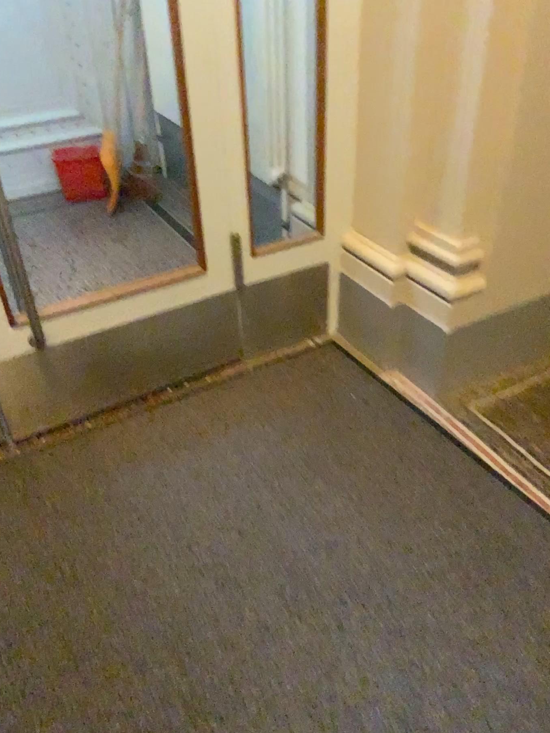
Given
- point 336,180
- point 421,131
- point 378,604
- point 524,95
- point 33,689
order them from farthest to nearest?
point 336,180 → point 421,131 → point 524,95 → point 378,604 → point 33,689

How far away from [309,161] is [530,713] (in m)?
2.11

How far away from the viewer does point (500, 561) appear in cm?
165

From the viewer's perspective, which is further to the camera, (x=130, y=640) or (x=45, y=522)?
(x=45, y=522)

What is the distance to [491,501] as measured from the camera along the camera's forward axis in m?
1.82

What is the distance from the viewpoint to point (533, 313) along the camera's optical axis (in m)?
2.21

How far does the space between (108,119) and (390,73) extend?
2557mm

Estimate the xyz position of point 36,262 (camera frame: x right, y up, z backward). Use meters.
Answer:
(-1.13, 0.50, -3.05)

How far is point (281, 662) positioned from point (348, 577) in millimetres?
279

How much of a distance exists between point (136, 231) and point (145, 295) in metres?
1.54

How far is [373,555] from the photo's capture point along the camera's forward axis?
168 centimetres

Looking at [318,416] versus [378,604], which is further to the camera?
[318,416]

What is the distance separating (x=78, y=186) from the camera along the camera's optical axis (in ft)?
12.0

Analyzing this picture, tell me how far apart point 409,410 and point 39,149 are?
2843 mm

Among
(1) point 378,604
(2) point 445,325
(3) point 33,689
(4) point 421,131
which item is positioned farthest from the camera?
(2) point 445,325

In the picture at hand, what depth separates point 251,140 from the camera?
2690 mm

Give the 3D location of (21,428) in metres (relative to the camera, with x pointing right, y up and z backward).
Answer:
(-0.80, -0.20, -2.04)

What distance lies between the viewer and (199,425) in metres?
2.12

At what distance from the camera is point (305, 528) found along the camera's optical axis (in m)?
1.76

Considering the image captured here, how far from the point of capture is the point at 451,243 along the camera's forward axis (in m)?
2.02

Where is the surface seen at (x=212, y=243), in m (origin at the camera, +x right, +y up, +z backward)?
(-0.20, 0.40, -2.08)

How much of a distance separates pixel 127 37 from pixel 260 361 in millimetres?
2440

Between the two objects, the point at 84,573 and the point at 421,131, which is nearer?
the point at 84,573
